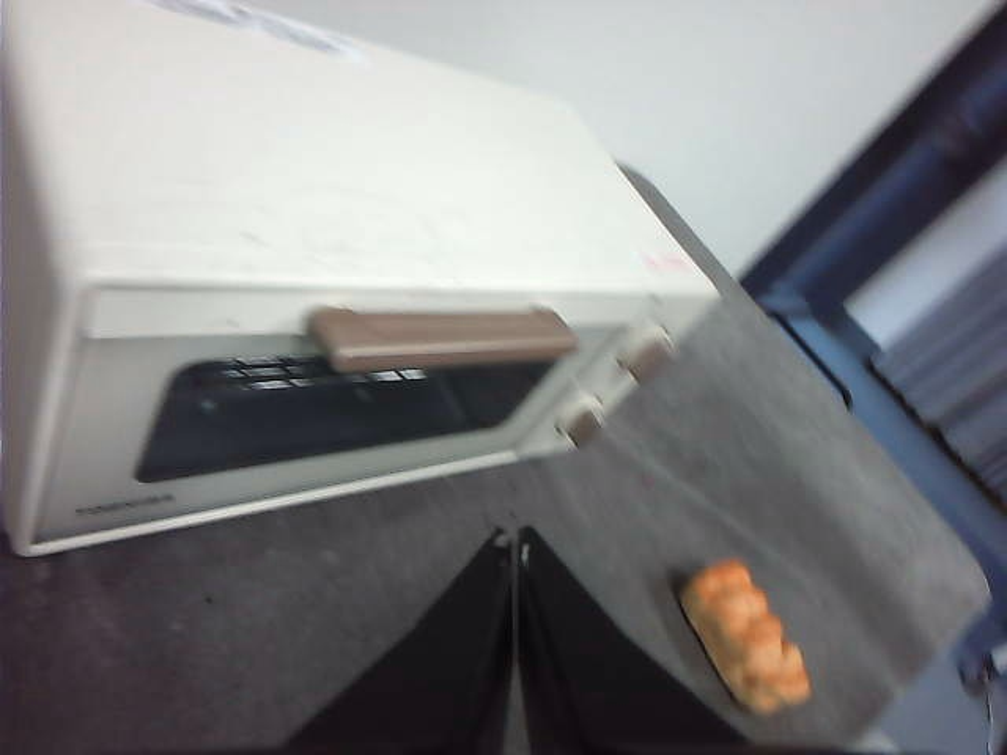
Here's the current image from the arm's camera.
- the bread how wide
Use inches. A rough figure will do. Format: JSON
- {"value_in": 2}
- How do the beige handle and the bread compare, which is closer to the camera? Format: JSON
- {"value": "beige handle"}
- Kindly provide the distance between the beige handle at 362,342 and the bread at 757,661. Use inches. A rough figure will do. Format: JSON
- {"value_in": 15}
